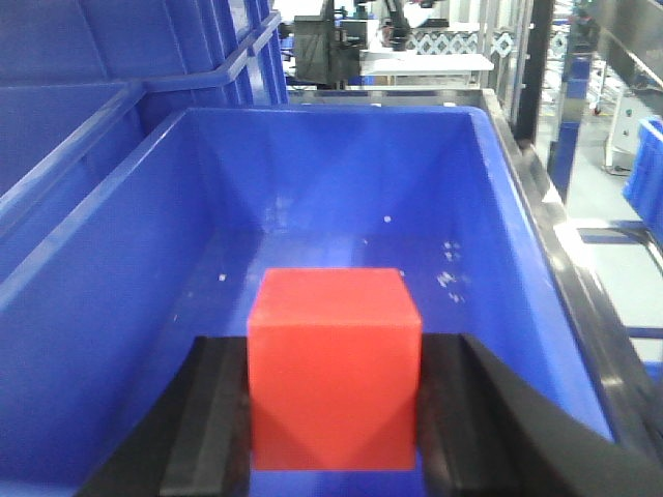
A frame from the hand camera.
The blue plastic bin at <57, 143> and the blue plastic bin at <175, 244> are 0.224 meters apart.
